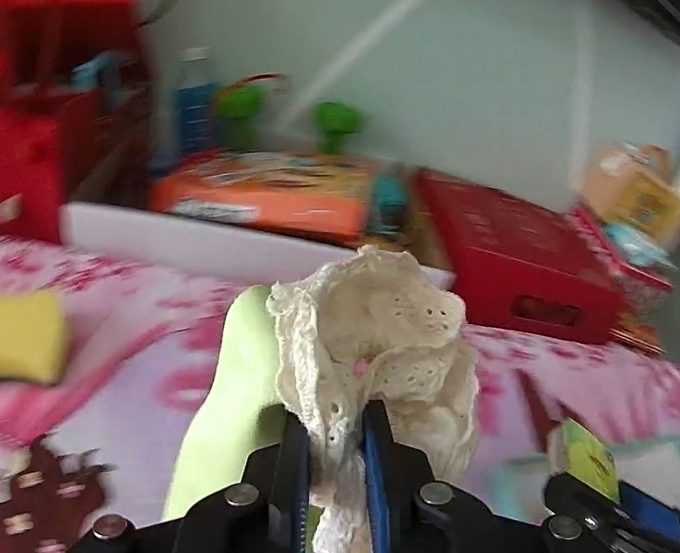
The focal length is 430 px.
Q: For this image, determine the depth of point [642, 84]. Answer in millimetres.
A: Approximately 603 millimeters.
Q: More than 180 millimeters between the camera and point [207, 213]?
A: Yes.
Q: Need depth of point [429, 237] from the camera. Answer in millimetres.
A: Approximately 517 millimeters.
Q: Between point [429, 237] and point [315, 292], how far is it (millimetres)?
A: Approximately 420 millimeters.
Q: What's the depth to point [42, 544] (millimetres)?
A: Approximately 160 millimeters.
